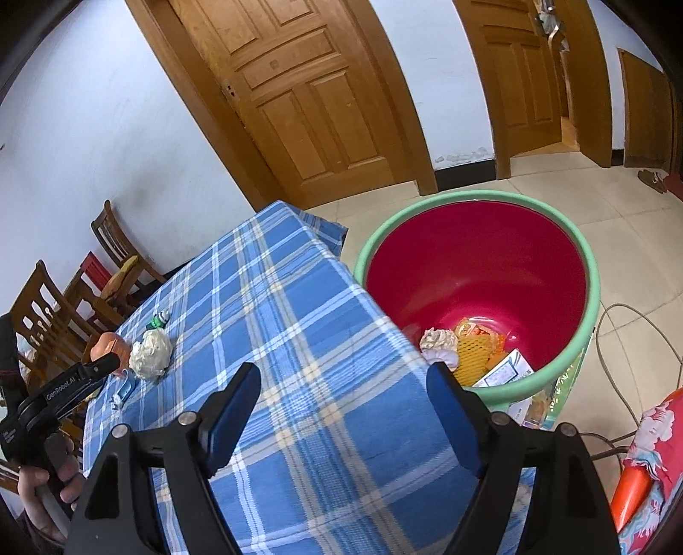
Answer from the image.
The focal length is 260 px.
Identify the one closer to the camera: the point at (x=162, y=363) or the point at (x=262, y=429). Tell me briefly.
The closer one is the point at (x=262, y=429).
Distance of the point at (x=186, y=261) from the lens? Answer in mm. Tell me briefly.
Depth: 1666 mm.
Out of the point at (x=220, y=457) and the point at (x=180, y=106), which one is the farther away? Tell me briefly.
That's the point at (x=180, y=106).
